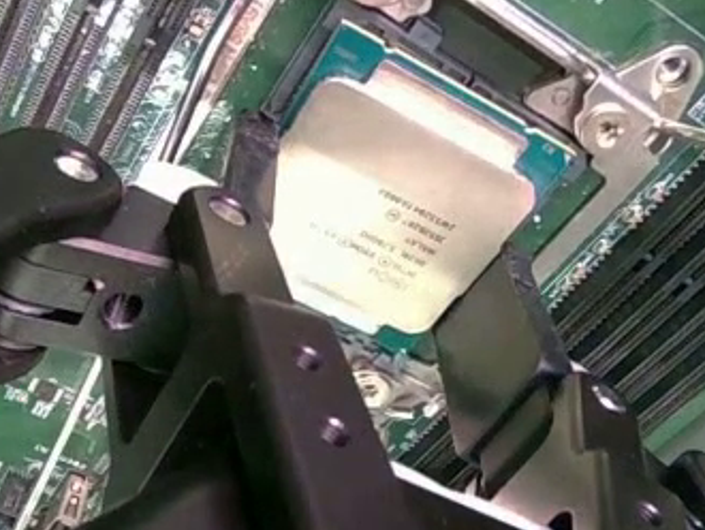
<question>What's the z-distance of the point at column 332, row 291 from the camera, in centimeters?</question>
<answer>Around 16 centimeters</answer>
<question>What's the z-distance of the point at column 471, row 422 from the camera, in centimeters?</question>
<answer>Around 14 centimeters</answer>
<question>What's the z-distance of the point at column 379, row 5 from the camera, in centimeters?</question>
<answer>Around 13 centimeters</answer>
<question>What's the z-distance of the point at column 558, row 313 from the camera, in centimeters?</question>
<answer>Around 17 centimeters</answer>
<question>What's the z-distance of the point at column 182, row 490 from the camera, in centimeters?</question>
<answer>Around 7 centimeters</answer>
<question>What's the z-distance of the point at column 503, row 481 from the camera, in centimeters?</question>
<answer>Around 12 centimeters</answer>
